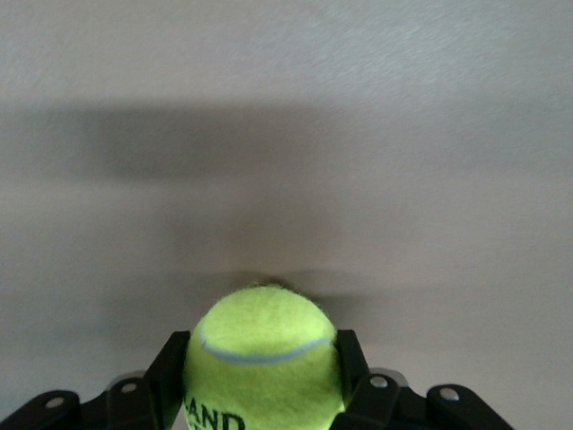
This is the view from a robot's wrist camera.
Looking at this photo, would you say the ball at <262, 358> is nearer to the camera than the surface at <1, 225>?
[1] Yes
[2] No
1

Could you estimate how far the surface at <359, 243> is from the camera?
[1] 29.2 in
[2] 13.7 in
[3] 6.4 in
3

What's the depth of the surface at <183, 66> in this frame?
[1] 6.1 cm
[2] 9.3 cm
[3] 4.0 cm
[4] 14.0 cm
4

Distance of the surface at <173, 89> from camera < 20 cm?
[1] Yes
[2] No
1

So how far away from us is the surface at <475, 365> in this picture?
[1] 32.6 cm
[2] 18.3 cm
2

